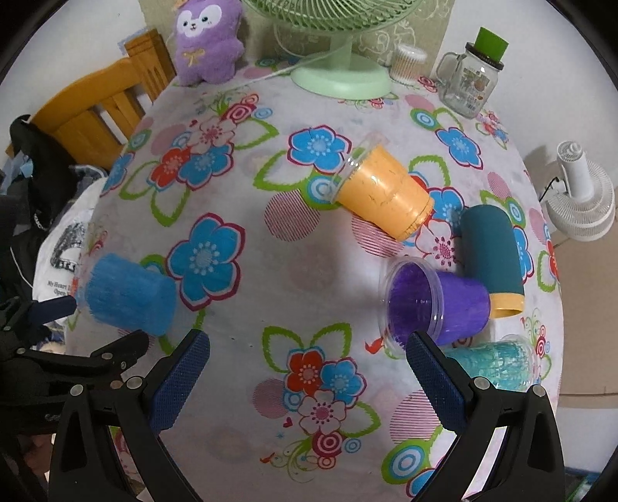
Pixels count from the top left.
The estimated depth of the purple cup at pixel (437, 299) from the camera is 13 cm.
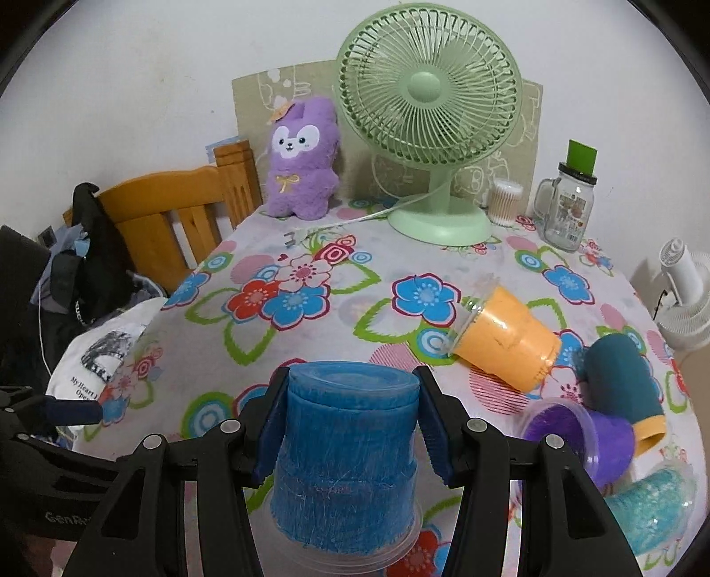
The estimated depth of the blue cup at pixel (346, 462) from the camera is 8 cm.
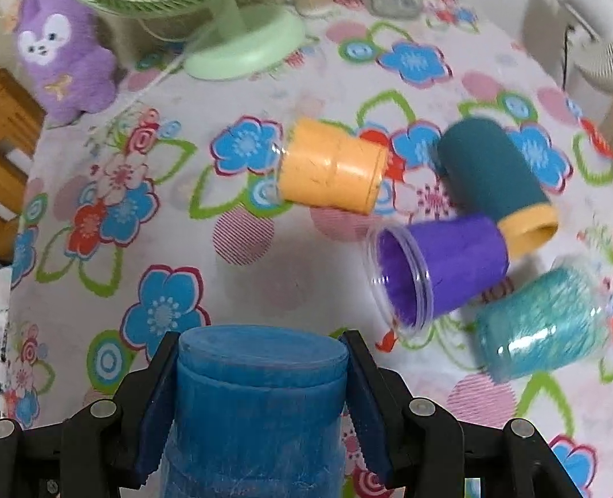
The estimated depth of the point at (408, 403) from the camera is 8 cm.
